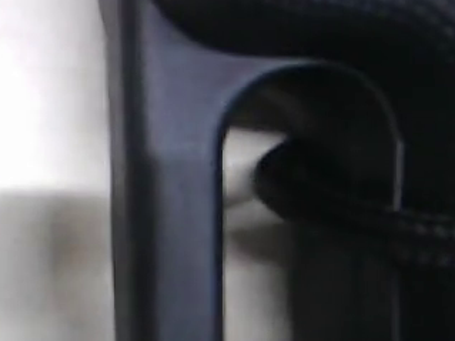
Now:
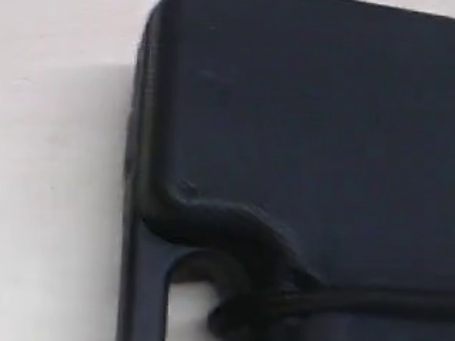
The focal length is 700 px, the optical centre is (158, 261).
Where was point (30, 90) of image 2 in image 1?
out of view
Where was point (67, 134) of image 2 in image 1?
out of view
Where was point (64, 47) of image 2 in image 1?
out of view
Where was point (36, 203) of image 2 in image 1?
out of view
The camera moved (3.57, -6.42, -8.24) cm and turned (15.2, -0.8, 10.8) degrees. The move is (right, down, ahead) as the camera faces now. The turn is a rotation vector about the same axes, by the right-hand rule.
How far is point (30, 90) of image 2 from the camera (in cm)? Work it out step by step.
In image 1: out of view, so can't triangulate
Depth by eye ~ 26.4 cm
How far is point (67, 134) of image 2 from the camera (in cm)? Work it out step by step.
In image 1: out of view, so can't triangulate
Depth by eye ~ 26.2 cm
